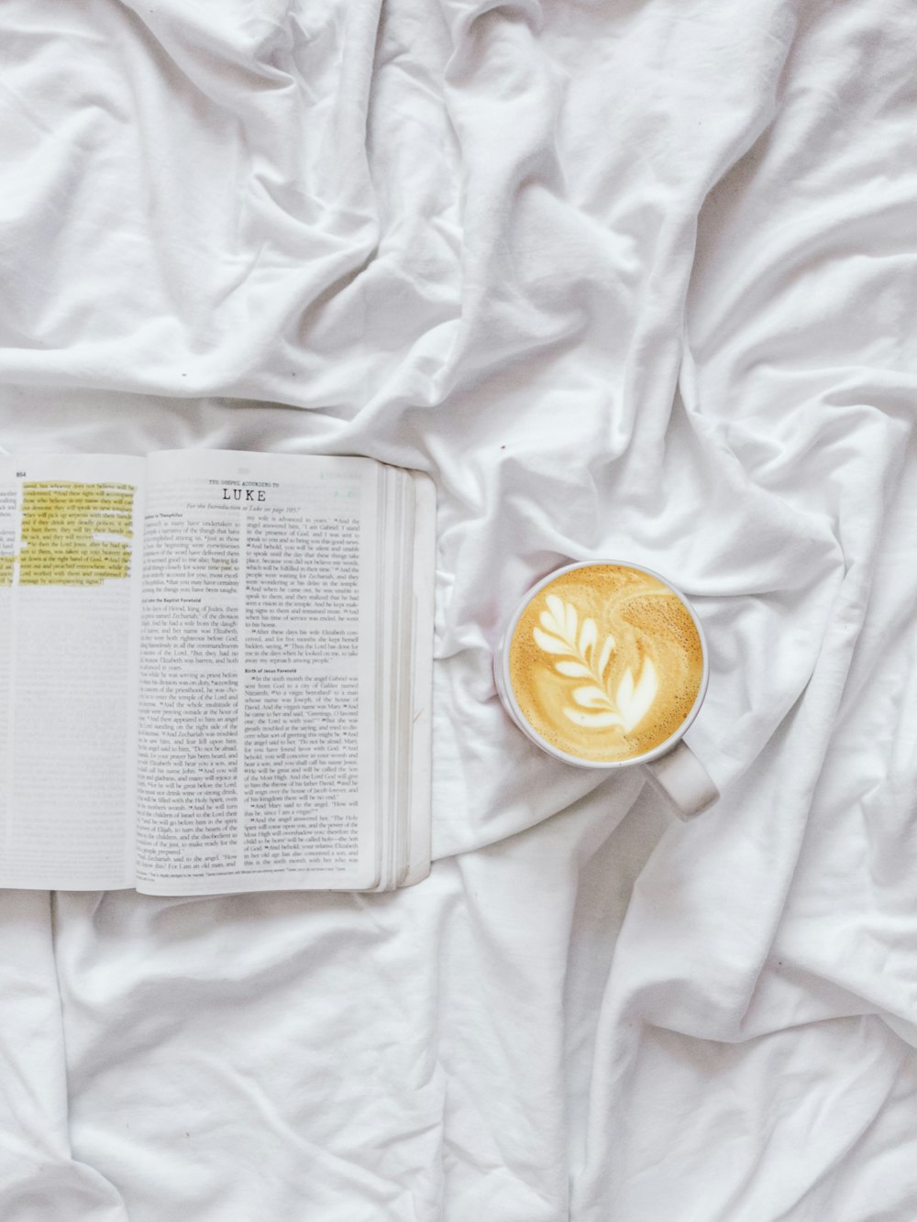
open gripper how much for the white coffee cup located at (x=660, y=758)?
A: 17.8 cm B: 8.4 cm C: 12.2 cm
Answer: B
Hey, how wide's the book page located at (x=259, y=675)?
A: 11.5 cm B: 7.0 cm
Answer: A
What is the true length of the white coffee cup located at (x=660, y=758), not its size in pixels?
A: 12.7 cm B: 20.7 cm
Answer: A
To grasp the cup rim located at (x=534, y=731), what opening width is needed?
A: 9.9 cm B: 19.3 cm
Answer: A
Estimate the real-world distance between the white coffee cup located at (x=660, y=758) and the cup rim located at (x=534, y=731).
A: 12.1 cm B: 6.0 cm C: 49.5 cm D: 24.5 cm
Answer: B
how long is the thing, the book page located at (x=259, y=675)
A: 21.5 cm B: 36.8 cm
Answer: A
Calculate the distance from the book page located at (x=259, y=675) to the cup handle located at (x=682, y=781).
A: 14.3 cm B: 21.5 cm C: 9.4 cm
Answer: B
